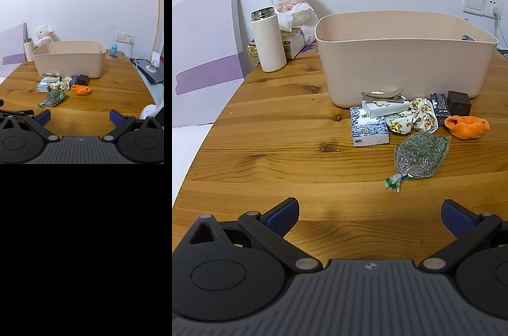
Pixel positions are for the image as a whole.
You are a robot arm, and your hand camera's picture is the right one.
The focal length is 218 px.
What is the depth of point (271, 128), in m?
0.320
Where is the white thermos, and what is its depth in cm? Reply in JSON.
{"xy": [269, 41], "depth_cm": 40.9}
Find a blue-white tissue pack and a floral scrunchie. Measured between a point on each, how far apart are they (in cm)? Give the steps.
Blue-white tissue pack: pixel (368, 130), depth ≈ 27.7 cm
Floral scrunchie: pixel (414, 117), depth ≈ 28.9 cm
Gap across the image ≈ 6.5 cm
Depth gap = 28.9 - 27.7 = 1.2 cm
Straight-line distance = sqrt(gap across the image^2 + depth gap^2) = sqrt(6.5^2 + 1.2^2) = 6.6 cm
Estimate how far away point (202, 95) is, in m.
0.646
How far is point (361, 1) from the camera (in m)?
0.599
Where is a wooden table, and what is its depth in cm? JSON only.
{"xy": [283, 144], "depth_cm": 29.3}
